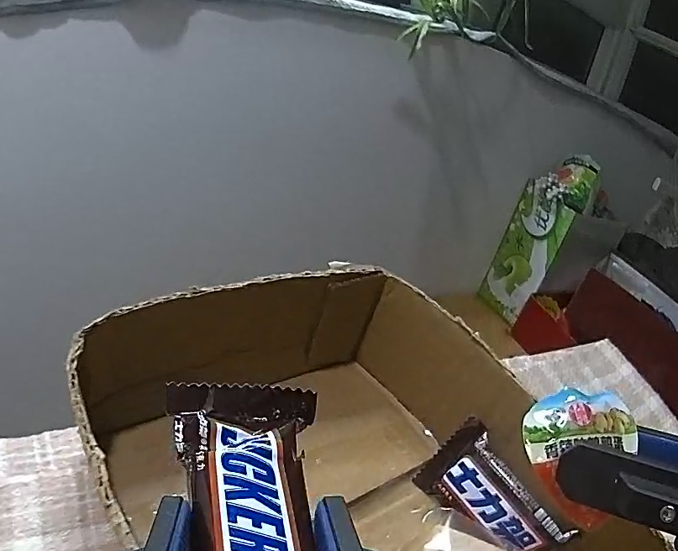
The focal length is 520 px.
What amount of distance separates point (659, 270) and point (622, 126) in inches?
11.55

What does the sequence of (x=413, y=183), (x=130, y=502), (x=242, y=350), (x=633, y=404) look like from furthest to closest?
1. (x=413, y=183)
2. (x=633, y=404)
3. (x=242, y=350)
4. (x=130, y=502)

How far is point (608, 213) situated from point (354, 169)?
53.5 centimetres

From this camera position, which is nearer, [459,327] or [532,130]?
[459,327]

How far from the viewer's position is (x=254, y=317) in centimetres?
22.4

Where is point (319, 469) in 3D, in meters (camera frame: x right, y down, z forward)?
(-0.007, 0.083, 0.212)

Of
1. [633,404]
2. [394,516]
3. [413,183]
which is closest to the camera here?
[394,516]

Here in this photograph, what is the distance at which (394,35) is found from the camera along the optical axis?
583 millimetres

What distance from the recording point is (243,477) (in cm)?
10.4

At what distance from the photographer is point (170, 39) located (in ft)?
1.548

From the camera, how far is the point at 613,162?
914mm

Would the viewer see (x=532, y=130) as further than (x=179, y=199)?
Yes

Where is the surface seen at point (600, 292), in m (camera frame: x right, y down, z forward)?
(0.398, 0.008, 0.716)

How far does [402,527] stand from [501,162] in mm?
689

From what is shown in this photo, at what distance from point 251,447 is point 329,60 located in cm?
54.0

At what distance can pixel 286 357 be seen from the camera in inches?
9.82

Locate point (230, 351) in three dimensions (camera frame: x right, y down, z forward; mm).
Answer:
(-48, 33, 223)

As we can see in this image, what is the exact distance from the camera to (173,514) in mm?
94

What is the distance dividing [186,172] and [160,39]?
15.8cm

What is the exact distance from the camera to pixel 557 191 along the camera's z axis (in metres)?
0.769

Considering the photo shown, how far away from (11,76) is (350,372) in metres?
0.430

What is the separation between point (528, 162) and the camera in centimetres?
80.8
